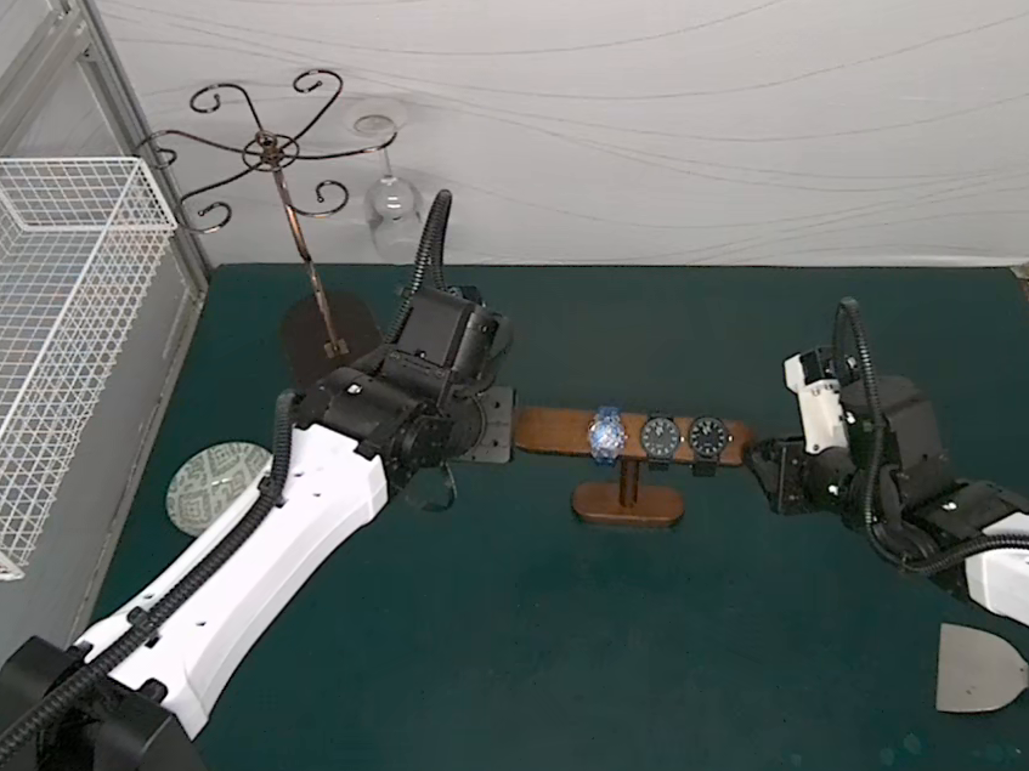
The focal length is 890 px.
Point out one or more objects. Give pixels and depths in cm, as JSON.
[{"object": "wooden T-shaped watch stand", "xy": [537, 429], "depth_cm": 89.2}, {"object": "blue translucent watch", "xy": [606, 436], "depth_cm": 87.0}, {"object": "green patterned ceramic bowl", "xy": [208, 480], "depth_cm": 99.2}, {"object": "black wire glass holder stand", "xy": [331, 335], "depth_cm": 111.3}, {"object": "hanging clear wine glass", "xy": [395, 207], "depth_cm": 99.2}]
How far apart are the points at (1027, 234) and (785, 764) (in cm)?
79.6
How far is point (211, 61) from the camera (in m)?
1.024
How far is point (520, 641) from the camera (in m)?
0.907
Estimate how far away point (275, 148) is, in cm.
90.7
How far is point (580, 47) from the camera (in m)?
0.975
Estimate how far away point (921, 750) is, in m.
0.836
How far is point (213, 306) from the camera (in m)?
1.203
